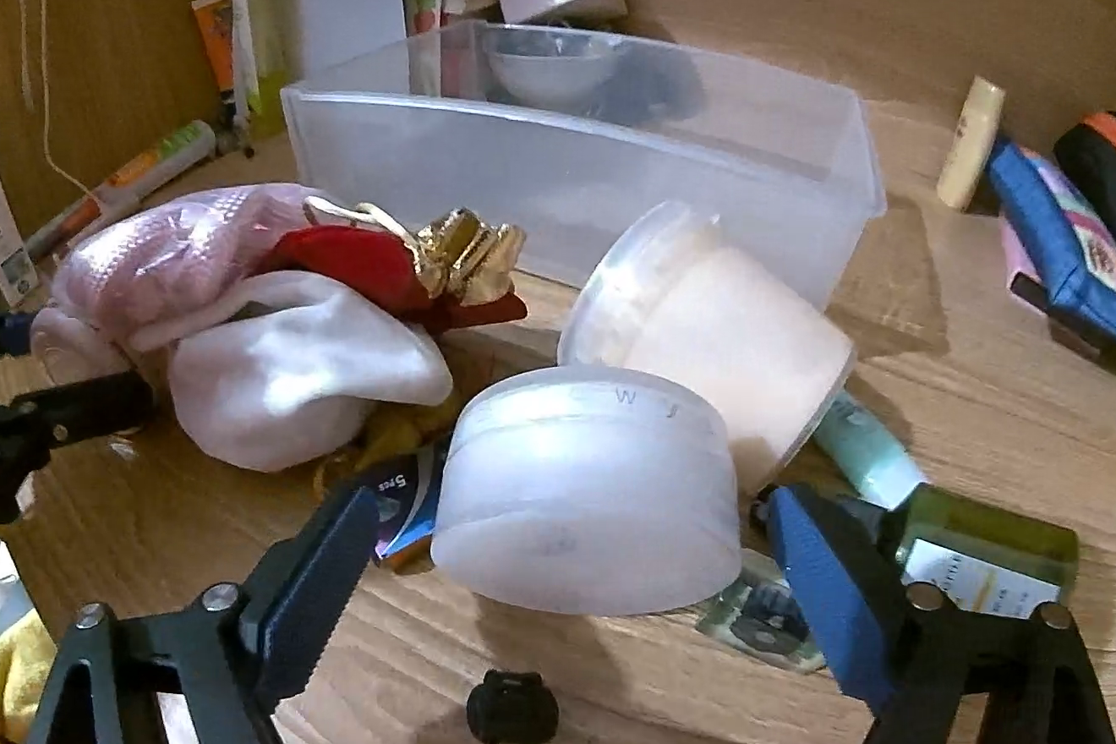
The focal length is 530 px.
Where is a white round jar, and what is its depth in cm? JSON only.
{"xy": [588, 498], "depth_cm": 8.5}
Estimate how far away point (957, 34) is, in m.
0.251
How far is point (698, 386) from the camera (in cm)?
12.4
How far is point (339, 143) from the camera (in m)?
0.211
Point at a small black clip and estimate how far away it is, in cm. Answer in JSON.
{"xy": [512, 709], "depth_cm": 9.3}
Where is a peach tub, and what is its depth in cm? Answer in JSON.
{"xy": [715, 329], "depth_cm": 12.3}
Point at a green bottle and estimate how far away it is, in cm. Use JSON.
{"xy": [994, 549], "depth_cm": 8.7}
